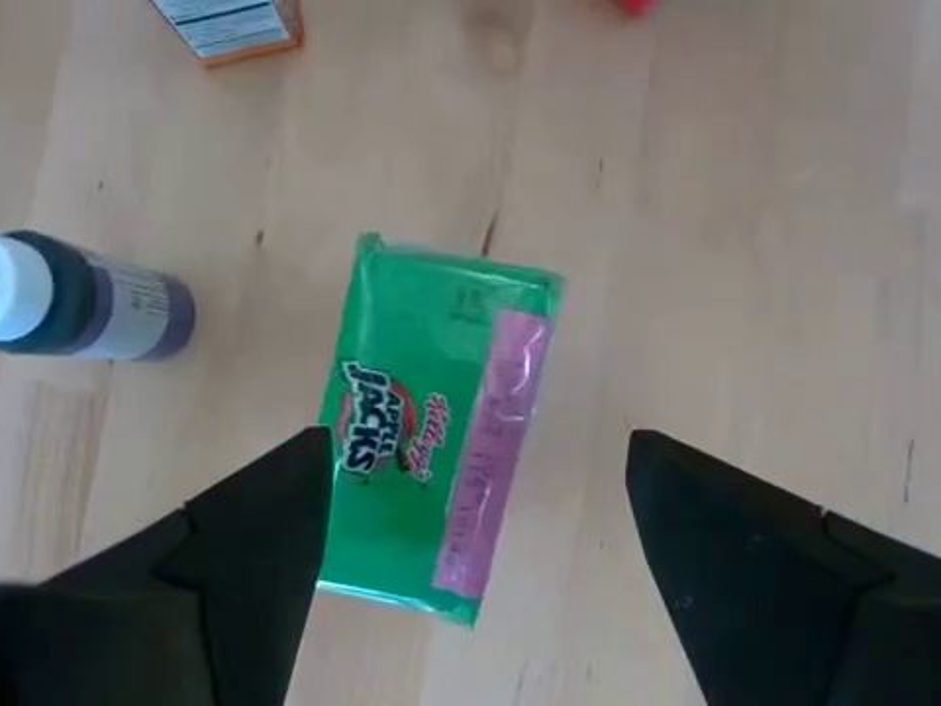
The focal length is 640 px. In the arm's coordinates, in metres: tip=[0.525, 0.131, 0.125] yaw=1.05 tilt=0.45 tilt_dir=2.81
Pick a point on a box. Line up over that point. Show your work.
Box: pixel (244, 36)
Spot straight below the gripper: (488, 452)
Error right in the image ≈ -0.088 m
Error up in the image ≈ 0.143 m
Image right, in the arm's axes = (cos(yaw), sin(yaw)) = (cos(1.05), sin(1.05)) = (0.498, 0.867)
Image up, in the arm's axes = (-sin(yaw), cos(yaw)) = (-0.867, 0.498)
Move = error right · image right + error up · image up = -0.088 · (0.498, 0.867) + 0.143 · (-0.867, 0.498) = (-0.168, -0.005) m
New position = tip + move = (0.525, 0.131) + (-0.168, -0.005) = (0.357, 0.126) m
Length of the move = √((-0.168)² + (-0.005)²) = 0.168 m
Lined up before moving (within 0.02 m)? 0.168 ≥ 0.02, so no
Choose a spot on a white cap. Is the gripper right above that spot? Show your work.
White cap: pixel (8, 314)
Spot straight below the gripper: (488, 452)
Error right in the image ≈ -0.119 m
Error up in the image ≈ 0.031 m
Image right, in the arm's axes = (cos(yaw), sin(yaw)) = (cos(1.05), sin(1.05)) = (0.498, 0.867)
Image up, in the arm's axes = (-sin(yaw), cos(yaw)) = (-0.867, 0.498)
Move = error right · image right + error up · image up = -0.119 · (0.498, 0.867) + 0.031 · (-0.867, 0.498) = (-0.086, -0.088) m
New position = tip + move = (0.525, 0.131) + (-0.086, -0.088) = (0.439, 0.043) m
Length of the move = √((-0.086)² + (-0.088)²) = 0.123 m
Lined up (within 0.02 m)? 0.123 ≥ 0.02, so no
